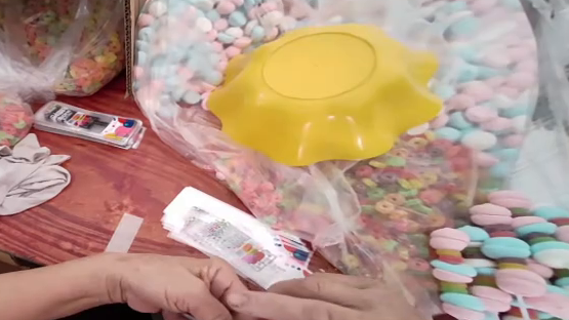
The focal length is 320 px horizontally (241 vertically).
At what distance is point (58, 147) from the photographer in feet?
1.203

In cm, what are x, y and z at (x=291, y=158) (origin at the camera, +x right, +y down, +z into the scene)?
(0.7, -0.2, 45.8)

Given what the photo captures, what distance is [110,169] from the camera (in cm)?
37.5

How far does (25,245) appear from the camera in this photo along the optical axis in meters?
0.273

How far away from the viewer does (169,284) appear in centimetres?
20.2

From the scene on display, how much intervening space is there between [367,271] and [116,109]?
40.7 cm

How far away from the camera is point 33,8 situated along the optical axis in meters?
0.404

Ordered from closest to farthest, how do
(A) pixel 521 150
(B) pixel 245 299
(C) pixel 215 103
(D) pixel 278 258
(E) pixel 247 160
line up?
(B) pixel 245 299, (D) pixel 278 258, (E) pixel 247 160, (C) pixel 215 103, (A) pixel 521 150

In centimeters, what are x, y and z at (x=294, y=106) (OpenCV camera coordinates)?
(0.8, -7.9, 41.4)

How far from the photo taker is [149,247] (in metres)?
0.327

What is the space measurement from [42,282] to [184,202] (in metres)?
0.205

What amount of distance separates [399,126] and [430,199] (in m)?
0.108

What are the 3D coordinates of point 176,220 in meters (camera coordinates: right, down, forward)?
(-0.113, 0.092, 0.362)

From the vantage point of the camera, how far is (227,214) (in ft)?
1.279

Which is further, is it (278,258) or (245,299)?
(278,258)

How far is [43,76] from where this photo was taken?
0.356 metres

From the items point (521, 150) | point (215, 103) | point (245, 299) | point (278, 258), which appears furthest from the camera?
point (521, 150)

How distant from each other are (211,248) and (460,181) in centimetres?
28.4

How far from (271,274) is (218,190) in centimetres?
13.7

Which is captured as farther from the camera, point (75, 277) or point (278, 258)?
point (278, 258)

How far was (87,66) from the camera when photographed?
40.2cm

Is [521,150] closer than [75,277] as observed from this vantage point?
No

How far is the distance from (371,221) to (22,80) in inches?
18.95
